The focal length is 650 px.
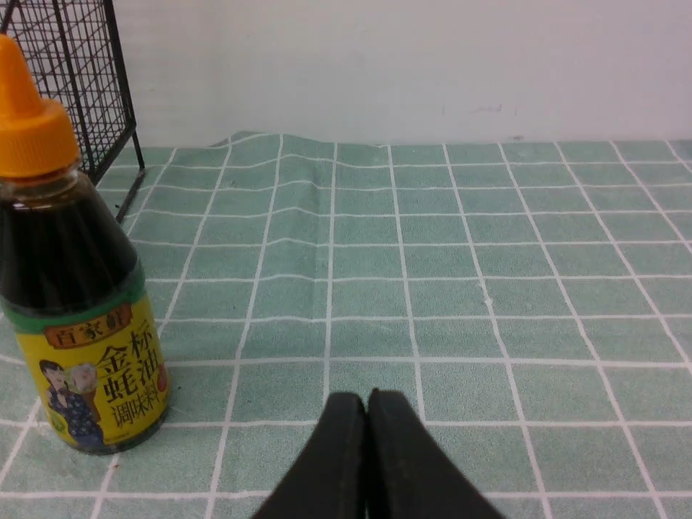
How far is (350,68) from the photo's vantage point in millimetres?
539

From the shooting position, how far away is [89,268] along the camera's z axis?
25.0 cm

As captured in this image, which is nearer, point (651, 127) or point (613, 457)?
point (613, 457)

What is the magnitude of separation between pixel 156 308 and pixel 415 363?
160mm

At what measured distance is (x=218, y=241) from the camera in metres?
0.452

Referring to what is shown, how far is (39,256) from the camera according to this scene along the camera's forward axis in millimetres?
239

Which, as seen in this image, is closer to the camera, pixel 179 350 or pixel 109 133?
pixel 179 350

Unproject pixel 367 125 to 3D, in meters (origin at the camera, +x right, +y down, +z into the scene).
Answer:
(0.018, -0.116, 0.568)

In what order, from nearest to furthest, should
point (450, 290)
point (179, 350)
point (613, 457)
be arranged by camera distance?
point (613, 457) < point (179, 350) < point (450, 290)

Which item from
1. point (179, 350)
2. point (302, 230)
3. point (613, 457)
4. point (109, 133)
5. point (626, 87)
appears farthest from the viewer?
point (626, 87)

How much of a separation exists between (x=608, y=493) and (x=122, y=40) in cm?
47.3

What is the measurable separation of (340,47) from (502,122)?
0.152 m

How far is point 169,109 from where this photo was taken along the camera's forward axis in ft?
1.851

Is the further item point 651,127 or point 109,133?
point 651,127

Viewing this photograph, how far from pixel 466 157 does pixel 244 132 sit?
0.194 metres

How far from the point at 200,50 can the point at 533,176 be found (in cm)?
28.6

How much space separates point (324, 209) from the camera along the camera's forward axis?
1.588 feet

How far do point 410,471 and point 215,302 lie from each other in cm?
32.3

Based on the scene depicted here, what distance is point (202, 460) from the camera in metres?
0.301

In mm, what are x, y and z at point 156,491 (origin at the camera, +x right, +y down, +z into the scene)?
(-84, 102, 288)

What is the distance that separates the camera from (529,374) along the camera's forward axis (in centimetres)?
34.3

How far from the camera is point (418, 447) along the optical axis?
9.2cm

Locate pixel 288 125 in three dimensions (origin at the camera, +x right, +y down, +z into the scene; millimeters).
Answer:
(-50, -117, 570)
